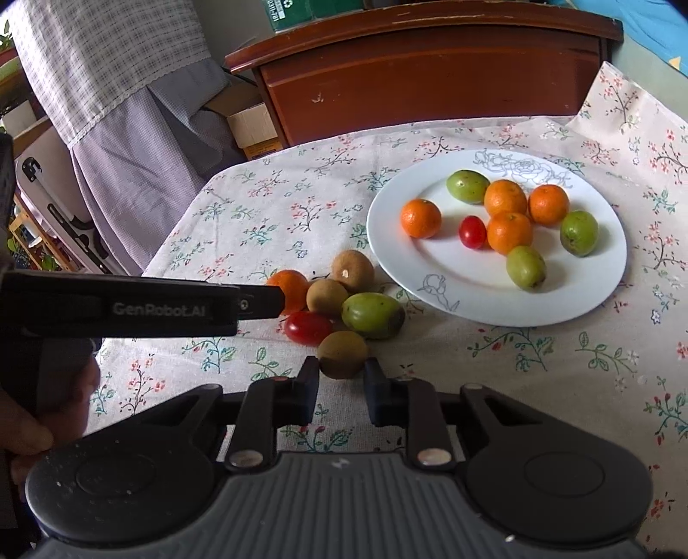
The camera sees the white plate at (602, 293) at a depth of 142 mm.
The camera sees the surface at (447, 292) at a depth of 178 mm.
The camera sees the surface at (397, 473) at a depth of 53 mm.
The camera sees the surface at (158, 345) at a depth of 233 mm.
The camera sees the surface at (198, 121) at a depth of 478 mm.
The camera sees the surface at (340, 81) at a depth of 321 mm.
